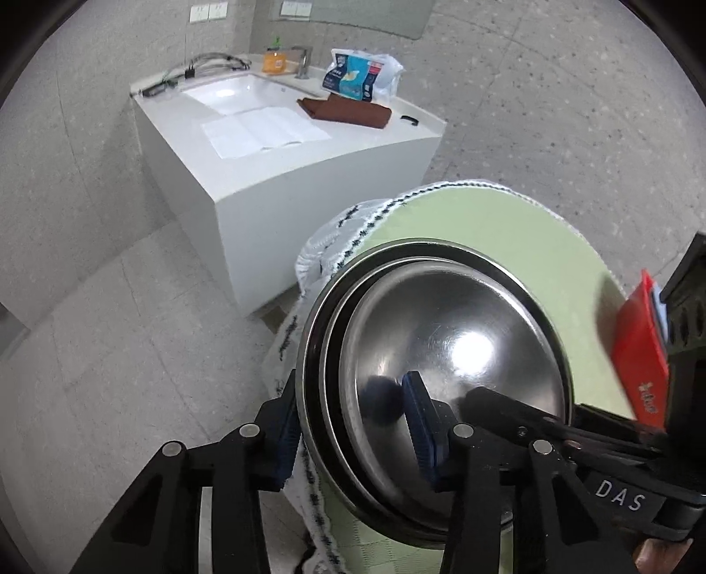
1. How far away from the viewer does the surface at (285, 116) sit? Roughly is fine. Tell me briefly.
Roughly 458 millimeters.
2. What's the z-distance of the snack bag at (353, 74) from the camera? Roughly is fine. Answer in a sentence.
That's 524 millimeters.
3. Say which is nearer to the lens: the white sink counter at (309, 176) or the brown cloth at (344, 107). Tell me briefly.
The white sink counter, I think.
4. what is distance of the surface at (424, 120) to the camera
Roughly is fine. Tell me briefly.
Roughly 573 millimeters from the viewpoint.
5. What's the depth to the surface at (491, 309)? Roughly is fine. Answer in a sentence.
It's about 145 millimeters away.
